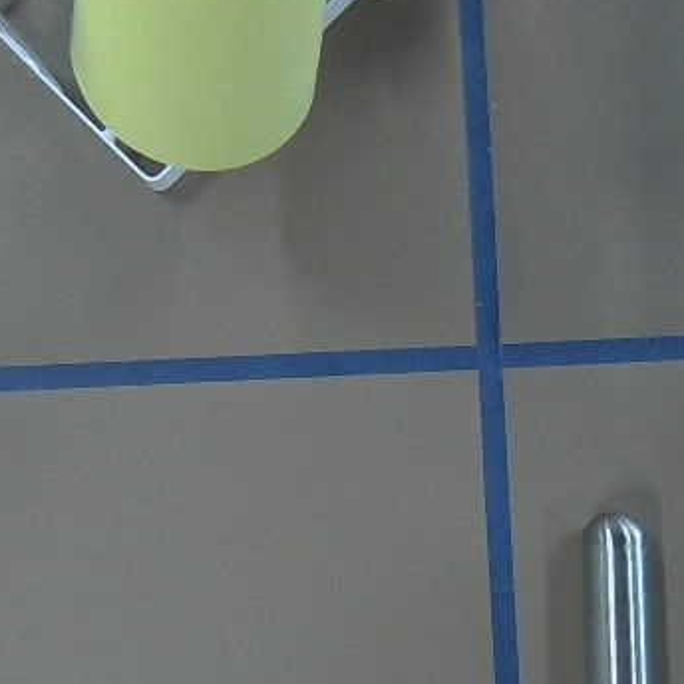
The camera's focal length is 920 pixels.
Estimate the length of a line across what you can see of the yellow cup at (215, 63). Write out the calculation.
Actual span ≈ 7.1 cm
Endpoints: (74, 63), (317, 63)
Span in the image = 317 − 74 = 243 px
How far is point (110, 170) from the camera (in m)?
0.37
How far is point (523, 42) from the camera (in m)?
0.37
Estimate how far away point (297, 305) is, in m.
0.37
